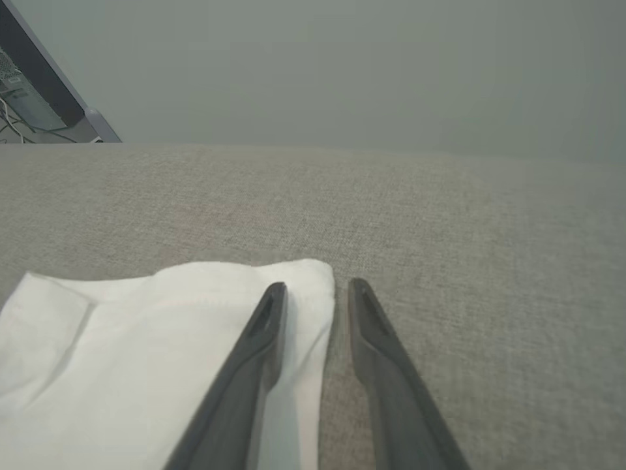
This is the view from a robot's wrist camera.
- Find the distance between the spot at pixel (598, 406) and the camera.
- 9.5 cm from the camera.
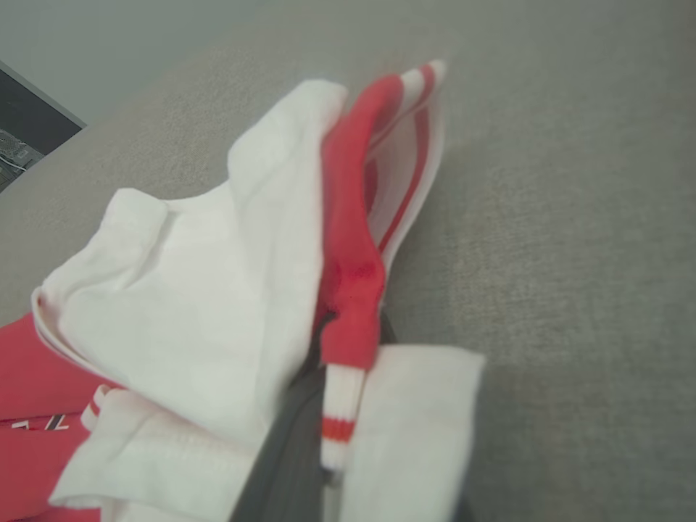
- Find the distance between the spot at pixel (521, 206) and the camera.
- 10.1 cm from the camera.
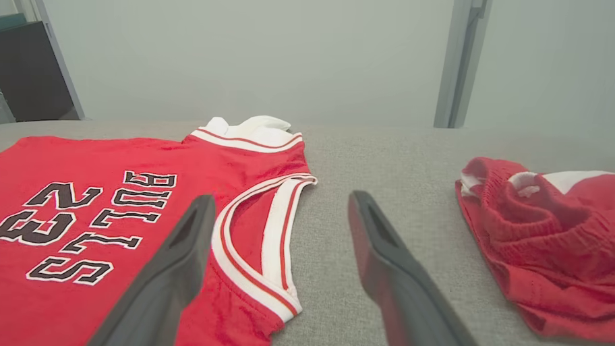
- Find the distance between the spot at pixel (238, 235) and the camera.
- 27.5 cm from the camera.
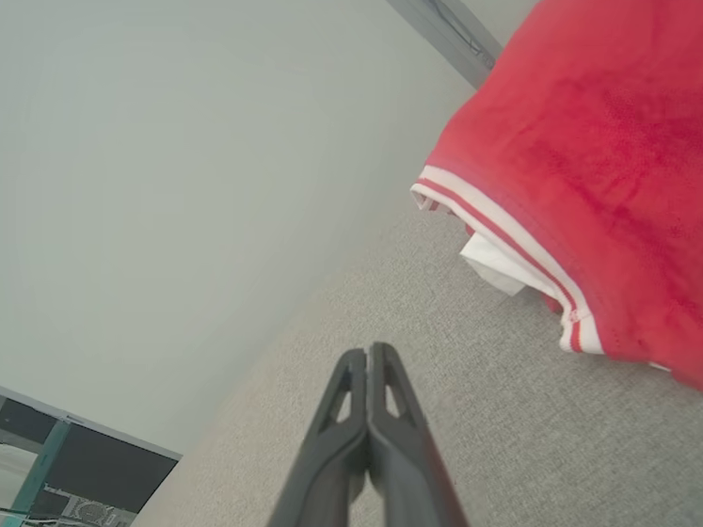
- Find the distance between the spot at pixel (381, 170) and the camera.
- 73.4 cm from the camera.
